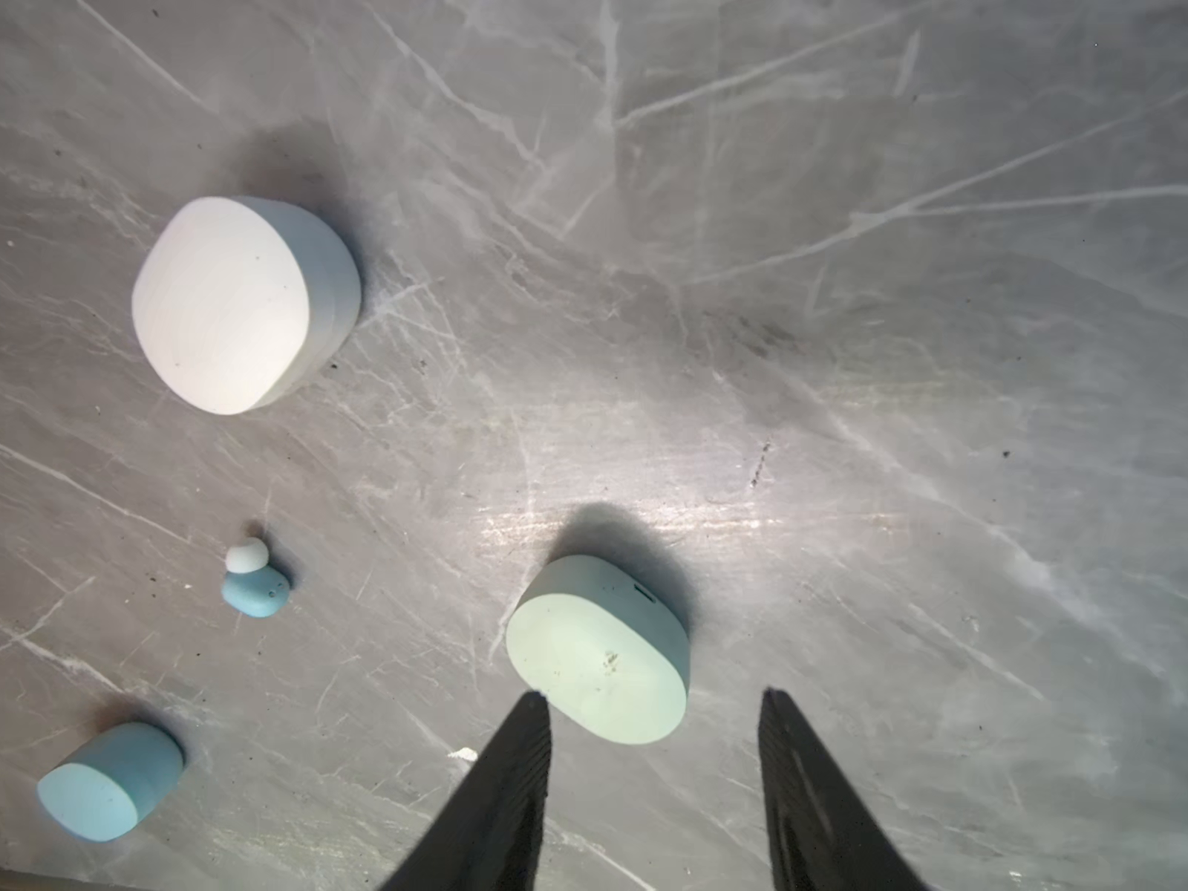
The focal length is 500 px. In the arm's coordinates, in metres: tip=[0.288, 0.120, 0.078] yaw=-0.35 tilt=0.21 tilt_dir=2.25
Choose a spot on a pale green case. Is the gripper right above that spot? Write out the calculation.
Pale green case: pixel (601, 649)
Spot straight below the gripper: (687, 526)
Error right in the picture ≈ -0.021 m
Error up in the picture ≈ -0.025 m
Picture right, in the arm's axes = (cos(yaw), sin(yaw)) = (cos(-0.35), sin(-0.35)) = (0.939, -0.343)
Picture up, in the arm's axes = (-sin(yaw), cos(yaw)) = (0.343, 0.939)
Move = error right · picture right + error up · picture up = -0.021 · (0.939, -0.343) + (-0.025) · (0.343, 0.939) = (-0.028, -0.016) m
Goal = tip + move = (0.288, 0.120) + (-0.028, -0.016) = (0.260, 0.104) m
Length of the move = √((-0.028)² + (-0.016)²) = 0.032 m
Lined up (within 0.02 m)? 0.032 ≥ 0.02, so no
